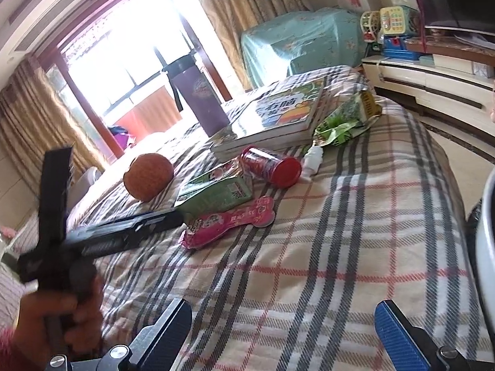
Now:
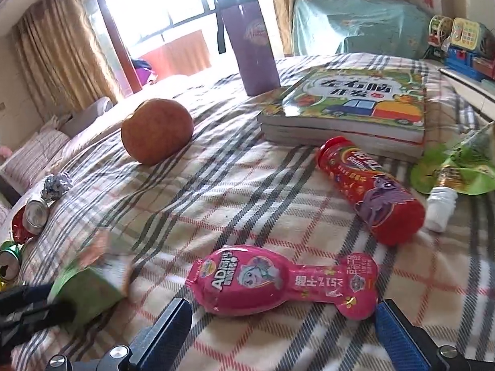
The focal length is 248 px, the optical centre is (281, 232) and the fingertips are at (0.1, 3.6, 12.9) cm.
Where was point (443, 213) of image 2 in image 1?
[313, 162]
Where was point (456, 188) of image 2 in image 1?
[320, 144]
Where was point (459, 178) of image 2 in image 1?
[321, 138]
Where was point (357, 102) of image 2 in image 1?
[270, 119]
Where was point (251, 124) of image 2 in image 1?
[210, 155]
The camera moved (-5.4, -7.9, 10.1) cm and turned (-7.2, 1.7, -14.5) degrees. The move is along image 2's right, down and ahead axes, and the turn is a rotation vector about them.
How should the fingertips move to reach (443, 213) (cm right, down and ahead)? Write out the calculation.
Match in image 1: (313, 162)
Lens distortion: too large to triangulate
Depth by eye: about 12.9 cm
Right of the camera: about 10.1 cm
Down from the camera: about -1.2 cm
From the fingertips = (right, down, depth) - fingertips = (10.1, -1.2, 12.9) - (0.1, 3.6, 12.9) = (10.0, -4.8, 0.0) cm
If I closed now, would that point be between the fingertips? no
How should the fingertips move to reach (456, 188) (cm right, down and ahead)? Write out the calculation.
Match in image 1: (320, 144)
Lens distortion: too large to triangulate
Depth by eye: about 12.9 cm
Right of the camera: about 11.4 cm
Down from the camera: about -2.9 cm
From the fingertips = (right, down, depth) - fingertips = (11.4, -2.9, 12.9) - (0.1, 3.6, 12.9) = (11.3, -6.5, 0.0) cm
If I closed now, would that point be between the fingertips? no
